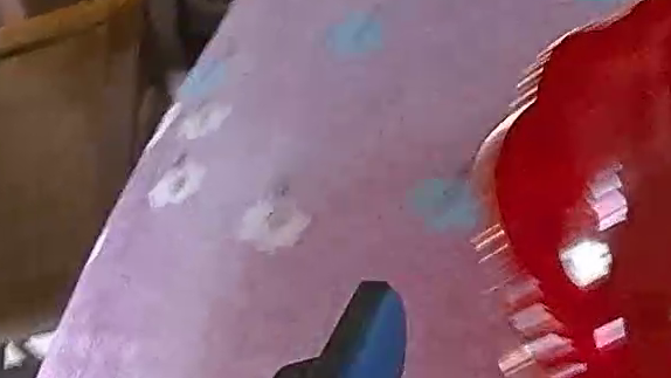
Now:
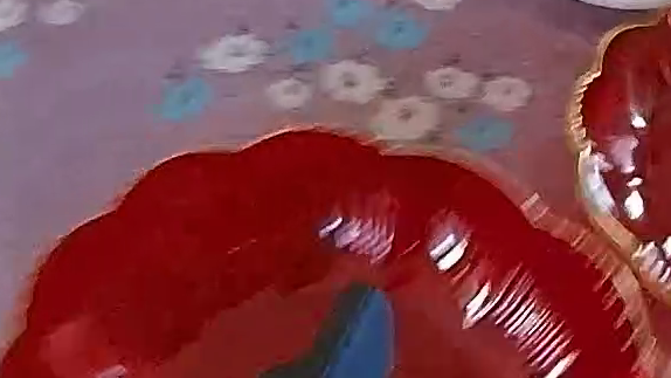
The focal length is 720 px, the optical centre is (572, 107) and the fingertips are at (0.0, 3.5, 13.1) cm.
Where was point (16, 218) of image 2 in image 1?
[435, 52]
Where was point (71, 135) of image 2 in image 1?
out of view
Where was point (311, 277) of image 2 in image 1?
out of view
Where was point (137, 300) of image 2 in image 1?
[639, 103]
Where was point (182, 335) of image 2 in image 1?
out of view
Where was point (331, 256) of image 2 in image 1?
out of view
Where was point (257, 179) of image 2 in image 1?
out of view
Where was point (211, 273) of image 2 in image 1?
out of view
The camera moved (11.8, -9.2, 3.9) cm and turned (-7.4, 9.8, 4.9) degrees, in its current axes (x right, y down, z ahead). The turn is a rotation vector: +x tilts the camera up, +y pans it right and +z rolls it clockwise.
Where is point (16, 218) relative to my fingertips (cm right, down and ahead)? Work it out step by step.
Match in image 1: (435, 52)
Lens distortion: too large to triangulate
Estimated depth ≈ 21.8 cm
Right of the camera ≈ -21.8 cm
Down from the camera ≈ 4.4 cm
Offset = (right, down, depth) - fingertips = (-21.8, 4.4, 21.8) - (0.0, 3.5, 13.1) = (-21.8, 0.9, 8.7) cm
Between the fingers? no
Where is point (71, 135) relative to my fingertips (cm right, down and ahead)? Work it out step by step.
Match in image 1: out of view, so can't triangulate
Estimated depth ≈ 24.8 cm
Right of the camera ≈ -21.0 cm
Down from the camera ≈ 1.2 cm
Offset = (right, down, depth) - fingertips = (-21.0, 1.2, 24.8) - (0.0, 3.5, 13.1) = (-21.0, -2.3, 11.7) cm
Between the fingers? no
